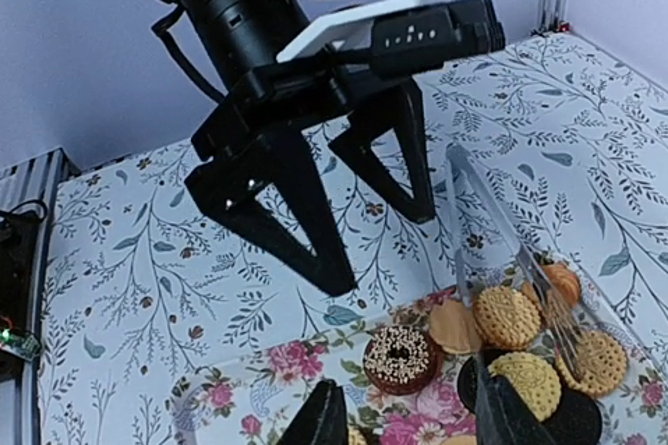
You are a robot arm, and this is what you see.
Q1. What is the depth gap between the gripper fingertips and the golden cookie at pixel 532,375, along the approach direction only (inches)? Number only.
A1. 4.4

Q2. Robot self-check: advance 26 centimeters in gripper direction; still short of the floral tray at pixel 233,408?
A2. no

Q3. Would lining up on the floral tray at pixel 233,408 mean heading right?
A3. no

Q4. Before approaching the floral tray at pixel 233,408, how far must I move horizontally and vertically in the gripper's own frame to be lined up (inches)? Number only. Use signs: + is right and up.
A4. -4.4, -6.8

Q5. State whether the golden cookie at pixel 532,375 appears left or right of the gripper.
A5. right

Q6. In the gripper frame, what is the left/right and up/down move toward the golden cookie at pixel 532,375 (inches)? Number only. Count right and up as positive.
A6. 2.9, -5.5

